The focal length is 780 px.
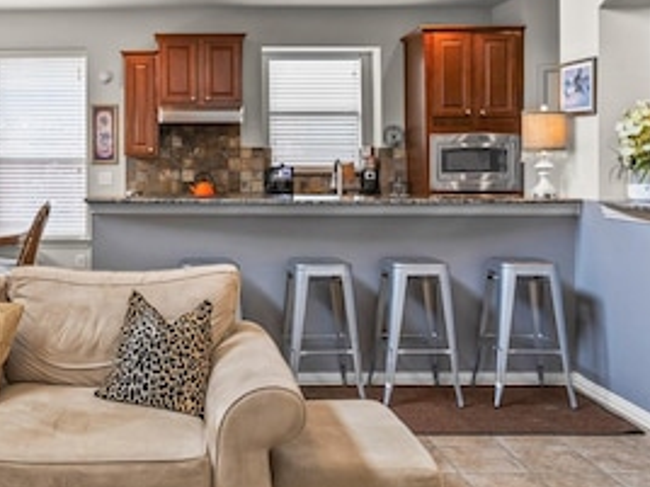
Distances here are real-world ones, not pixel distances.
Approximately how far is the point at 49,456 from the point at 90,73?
5.18m

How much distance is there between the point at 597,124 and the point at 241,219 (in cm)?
196

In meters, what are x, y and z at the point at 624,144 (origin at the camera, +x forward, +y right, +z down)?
(4.06, 1.38, -0.49)

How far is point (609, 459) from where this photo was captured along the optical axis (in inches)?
149

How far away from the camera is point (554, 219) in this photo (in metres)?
4.75

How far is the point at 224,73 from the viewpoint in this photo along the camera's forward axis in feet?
21.2

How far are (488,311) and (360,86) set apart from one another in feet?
9.88

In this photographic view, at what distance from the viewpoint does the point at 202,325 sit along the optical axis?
2770mm

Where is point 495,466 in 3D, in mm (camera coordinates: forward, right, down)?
(3600, 677, 920)

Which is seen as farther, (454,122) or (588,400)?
(454,122)

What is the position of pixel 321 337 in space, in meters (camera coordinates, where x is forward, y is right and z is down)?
(4.68, -0.05, 0.54)

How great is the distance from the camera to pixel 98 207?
4.23 metres

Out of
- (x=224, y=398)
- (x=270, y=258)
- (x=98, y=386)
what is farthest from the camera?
(x=270, y=258)

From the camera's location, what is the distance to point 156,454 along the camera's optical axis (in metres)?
2.25

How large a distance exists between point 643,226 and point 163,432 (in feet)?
9.07

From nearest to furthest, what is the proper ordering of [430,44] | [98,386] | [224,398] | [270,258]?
1. [224,398]
2. [98,386]
3. [270,258]
4. [430,44]

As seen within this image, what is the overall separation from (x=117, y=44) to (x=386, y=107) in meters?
2.50

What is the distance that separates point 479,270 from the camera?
478 centimetres

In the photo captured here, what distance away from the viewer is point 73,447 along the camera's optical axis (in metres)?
2.23

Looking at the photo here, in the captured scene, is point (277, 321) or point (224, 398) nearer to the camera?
point (224, 398)

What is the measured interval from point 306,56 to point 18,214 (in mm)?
3002

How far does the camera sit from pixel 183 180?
6885 millimetres

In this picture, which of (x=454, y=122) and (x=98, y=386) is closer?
(x=98, y=386)
